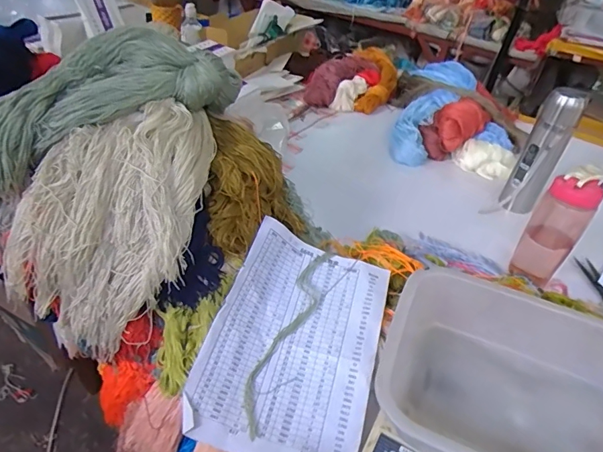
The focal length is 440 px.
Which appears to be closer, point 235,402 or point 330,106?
point 235,402

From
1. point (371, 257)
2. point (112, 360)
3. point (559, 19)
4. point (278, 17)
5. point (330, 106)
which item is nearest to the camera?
point (112, 360)

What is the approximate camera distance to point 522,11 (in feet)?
6.594

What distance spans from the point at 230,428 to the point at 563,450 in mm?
332

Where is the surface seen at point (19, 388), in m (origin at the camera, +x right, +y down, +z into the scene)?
(-0.768, 0.442, 1.118)

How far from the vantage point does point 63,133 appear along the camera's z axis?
501 millimetres

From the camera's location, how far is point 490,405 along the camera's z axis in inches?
18.16

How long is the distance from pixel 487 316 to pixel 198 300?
33.1 cm

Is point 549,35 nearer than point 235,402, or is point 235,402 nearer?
point 235,402

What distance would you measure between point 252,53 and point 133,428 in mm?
950

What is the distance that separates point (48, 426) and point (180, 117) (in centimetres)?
96.9

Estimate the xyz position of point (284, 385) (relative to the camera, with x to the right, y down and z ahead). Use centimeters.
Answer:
(-2.2, 19.0, 51.6)

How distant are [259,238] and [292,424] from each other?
0.230 meters

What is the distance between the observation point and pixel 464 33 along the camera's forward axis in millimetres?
2207

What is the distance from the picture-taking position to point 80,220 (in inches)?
19.36

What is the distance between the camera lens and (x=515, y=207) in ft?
2.901

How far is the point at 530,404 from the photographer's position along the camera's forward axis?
466 millimetres

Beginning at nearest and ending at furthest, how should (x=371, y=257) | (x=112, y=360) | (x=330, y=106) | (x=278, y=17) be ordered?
(x=112, y=360)
(x=371, y=257)
(x=330, y=106)
(x=278, y=17)

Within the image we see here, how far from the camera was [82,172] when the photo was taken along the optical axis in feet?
1.636

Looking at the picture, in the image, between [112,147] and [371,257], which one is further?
[371,257]

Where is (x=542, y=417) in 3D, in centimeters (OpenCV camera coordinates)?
(24.1, 19.3, 45.7)

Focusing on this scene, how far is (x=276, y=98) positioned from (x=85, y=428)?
99.2 cm

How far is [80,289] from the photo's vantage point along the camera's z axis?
50.9 centimetres
